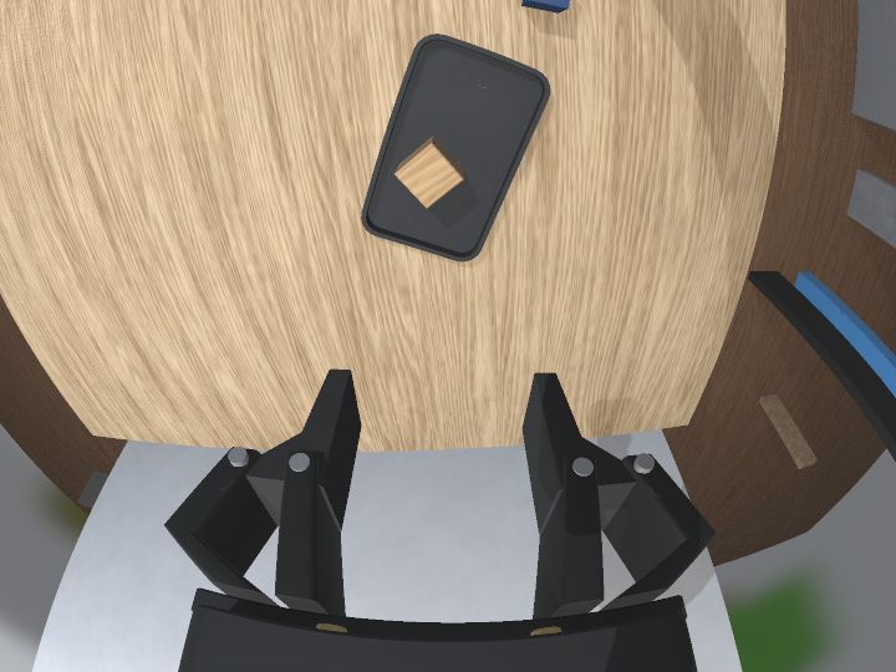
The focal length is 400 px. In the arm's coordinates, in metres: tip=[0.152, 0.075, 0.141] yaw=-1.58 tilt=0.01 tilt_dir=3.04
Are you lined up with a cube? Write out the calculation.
Cube: at (429, 172)
Spot straight below the gripper: (446, 178)
Gap right in the image ≈ -0.013 m
Gap up in the image ≈ 0.005 m
Image right, in the arm's axes = (cos(yaw), sin(yaw)) = (cos(-1.58), sin(-1.58)) = (-0.009, -1.000)
Image up, in the arm's axes = (-sin(yaw), cos(yaw)) = (1.000, -0.009)
Move = gap right × image right + gap up × image up = -0.013 × (-0.009, -1.000) + 0.005 × (1.000, -0.009) = (0.005, 0.013) m
New position = tip + move = (0.152, 0.075) + (0.005, 0.013) = (0.157, 0.088) m
Length of the move = √(0.005² + 0.013²) = 0.014 m
Lined up (within 0.02 m)? 0.014 < 0.02, so yes
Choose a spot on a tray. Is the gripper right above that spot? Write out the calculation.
Tray: at (473, 128)
Spot straight below the gripper: (446, 178)
Gap right in the image ≈ 0.022 m
Gap up in the image ≈ 0.035 m
Image right, in the arm's axes = (cos(yaw), sin(yaw)) = (cos(-1.58), sin(-1.58)) = (-0.009, -1.000)
Image up, in the arm's axes = (-sin(yaw), cos(yaw)) = (1.000, -0.009)
Move = gap right × image right + gap up × image up = 0.022 × (-0.009, -1.000) + 0.035 × (1.000, -0.009) = (0.035, -0.022) m
New position = tip + move = (0.152, 0.075) + (0.035, -0.022) = (0.187, 0.053) m
Length of the move = √(0.035² + (-0.022)²) = 0.041 m
Lined up (within 0.02 m)? 0.041 ≥ 0.02, so no
